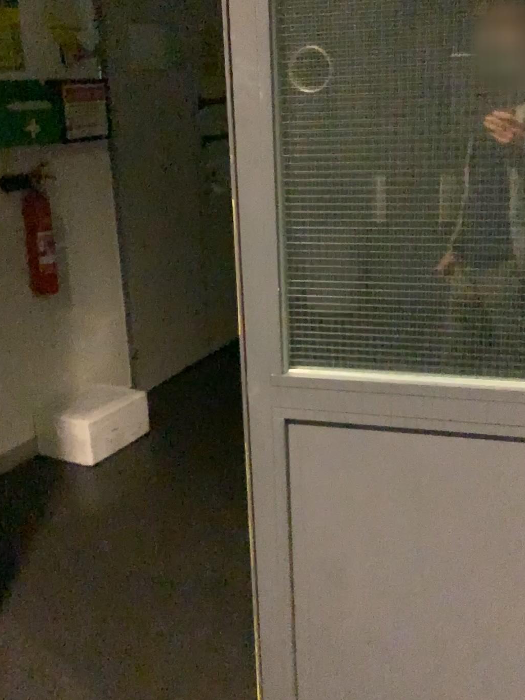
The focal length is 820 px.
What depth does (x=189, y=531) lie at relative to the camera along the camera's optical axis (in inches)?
115

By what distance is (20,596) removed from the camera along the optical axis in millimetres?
2594

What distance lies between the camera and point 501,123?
1187mm

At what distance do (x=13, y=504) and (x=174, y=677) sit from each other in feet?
3.93

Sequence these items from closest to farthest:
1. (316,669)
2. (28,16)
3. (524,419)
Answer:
1. (524,419)
2. (316,669)
3. (28,16)

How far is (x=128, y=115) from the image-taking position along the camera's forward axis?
388 centimetres

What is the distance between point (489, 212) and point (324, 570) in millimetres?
696

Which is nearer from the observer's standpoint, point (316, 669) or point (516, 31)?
point (516, 31)

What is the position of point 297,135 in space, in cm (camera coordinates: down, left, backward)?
(-34, -6, -128)

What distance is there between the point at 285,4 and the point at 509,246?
50 centimetres

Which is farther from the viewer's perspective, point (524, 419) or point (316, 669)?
point (316, 669)

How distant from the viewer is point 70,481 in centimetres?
332

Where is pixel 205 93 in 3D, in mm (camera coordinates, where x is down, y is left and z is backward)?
(-1408, 313, -4443)

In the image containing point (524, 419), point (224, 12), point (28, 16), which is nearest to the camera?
point (224, 12)

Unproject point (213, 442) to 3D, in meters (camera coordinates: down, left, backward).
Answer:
(0.40, 0.22, -3.61)

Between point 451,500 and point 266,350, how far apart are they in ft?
1.30

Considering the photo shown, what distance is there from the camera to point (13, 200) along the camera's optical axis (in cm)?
325

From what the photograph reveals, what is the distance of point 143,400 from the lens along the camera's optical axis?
4068 mm

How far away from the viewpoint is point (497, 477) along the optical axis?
135cm

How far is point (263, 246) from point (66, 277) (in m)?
2.47

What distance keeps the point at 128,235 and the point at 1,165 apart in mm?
893

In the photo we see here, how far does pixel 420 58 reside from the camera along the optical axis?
1186mm

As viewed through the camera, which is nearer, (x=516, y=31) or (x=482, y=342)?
(x=516, y=31)
